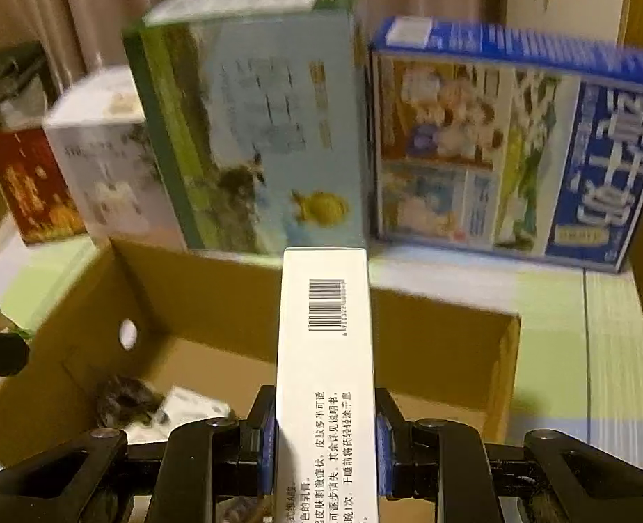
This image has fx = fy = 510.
1. What's the camera depth reading for the point at 336,375? (Unit: centimeters) A rough figure will do. Format: JSON
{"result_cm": 12}
2. Of the two, the point at 168,109 and the point at 484,397, which one is farther back? Format: JSON
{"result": "point at 168,109"}
3. How far would I have to move to get from the point at 546,51 to the point at 477,56 in a straight line? (Unit: centimeters) A rough figure will do. Format: JSON
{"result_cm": 7}
4. Which of these is closer to the viewer: the point at 546,51 or the point at 305,440? Format: JSON
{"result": "point at 305,440"}
